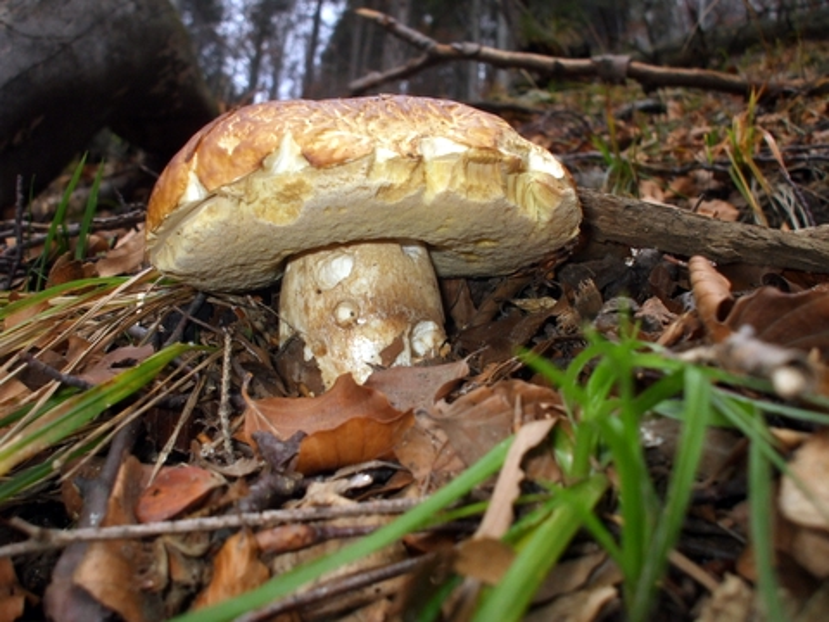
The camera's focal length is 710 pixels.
- how much further is the green grass blade at [57, 225] than the white mushroom stem at [363, 308] from the cam
(Unit: cm) Tell me briefly.
- by 8.4 cm
- What's the depth of the twig at [563, 64] in this frame? (Unit: cm) Tell me briefly.
- Close to 63.2 cm.
- How far away does the brown dry leaf at [332, 425] sit from the point where this was shot? (Unit: cm) Tell me briefly.
- Around 23.0 cm.
- i need the depth for the mushroom at [358, 216]
(Unit: cm) Tell me briefly.
- The camera is 25.4 cm from the mushroom at [358, 216].
- From this vantage point, how far off is the spot at pixel [278, 458]? (Unit: cm) Tell me briefly.
- Roughly 21.7 cm.
- Determine the distance from the white mushroom stem at [363, 308] to the brown dry leaf at [332, 425]. (Unit: cm) Tell me briefly.
- About 7.5 cm, straight-line.
